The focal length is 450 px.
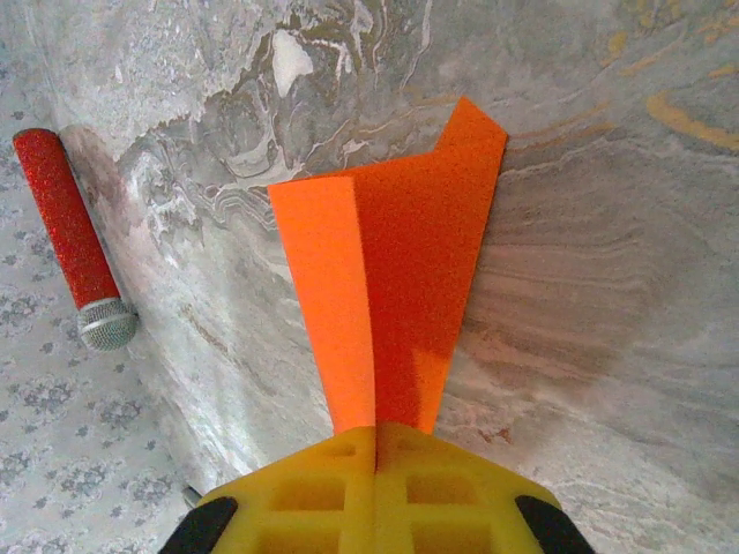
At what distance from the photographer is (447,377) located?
0.132 meters

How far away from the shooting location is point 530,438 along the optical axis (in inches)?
4.57

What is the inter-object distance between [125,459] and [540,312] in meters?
0.651

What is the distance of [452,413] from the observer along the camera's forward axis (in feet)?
0.448

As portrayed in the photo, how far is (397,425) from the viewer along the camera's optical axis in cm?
9.0

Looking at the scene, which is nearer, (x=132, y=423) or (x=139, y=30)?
(x=139, y=30)

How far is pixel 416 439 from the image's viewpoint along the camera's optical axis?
82mm

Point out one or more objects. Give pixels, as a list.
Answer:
- narrow bright orange paper plane (393, 266)

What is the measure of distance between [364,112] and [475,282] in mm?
55

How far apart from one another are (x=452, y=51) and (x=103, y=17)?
248mm

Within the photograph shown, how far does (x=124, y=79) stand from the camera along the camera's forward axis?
0.844ft

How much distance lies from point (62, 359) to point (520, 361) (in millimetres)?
618

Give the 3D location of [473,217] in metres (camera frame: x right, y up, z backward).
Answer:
(0.023, 0.013, -0.099)

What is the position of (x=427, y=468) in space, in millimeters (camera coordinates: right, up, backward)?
(9, -31, -72)

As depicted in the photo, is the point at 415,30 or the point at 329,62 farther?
the point at 329,62

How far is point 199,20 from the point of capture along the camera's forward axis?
0.172m

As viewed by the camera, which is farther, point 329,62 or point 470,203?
point 329,62

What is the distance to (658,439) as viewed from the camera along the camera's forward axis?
0.297 ft
